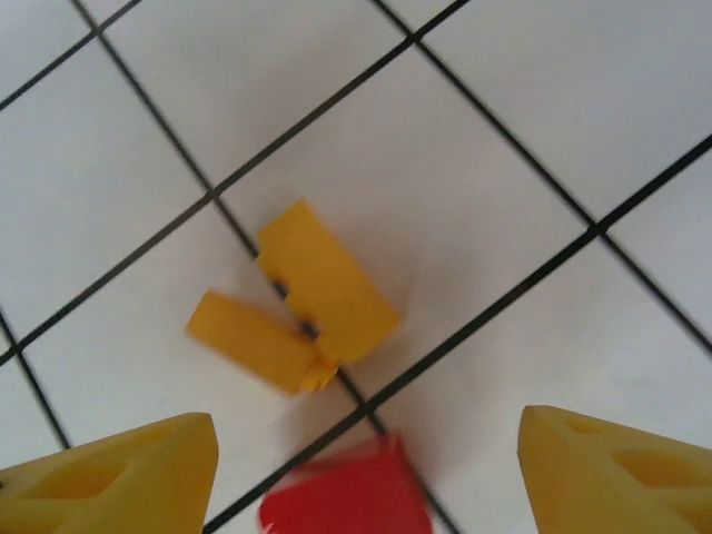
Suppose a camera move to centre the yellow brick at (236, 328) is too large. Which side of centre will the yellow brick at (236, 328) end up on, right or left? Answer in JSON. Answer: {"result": "right"}
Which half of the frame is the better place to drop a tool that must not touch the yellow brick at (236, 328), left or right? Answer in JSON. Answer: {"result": "right"}
